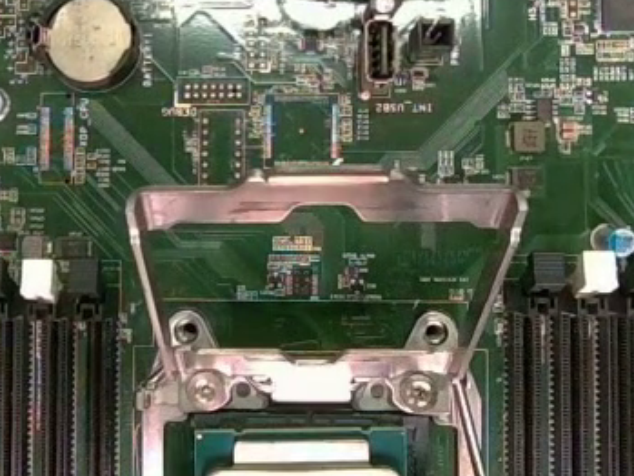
Q: Looking at this photo, what's the depth of point (x=424, y=287)?
A: 17 centimetres
Q: What's the camera's distance to point (x=482, y=155)?
A: 17 centimetres
Q: How far does point (x=322, y=157) lie from the point of view of this shot?
A: 17 centimetres
Q: Point (x=415, y=267): less than 30 centimetres from camera?
A: yes
Q: What is the distance between the camera and point (x=213, y=200)?
A: 16 centimetres
Q: Range to point (x=356, y=46)?
A: 17 centimetres
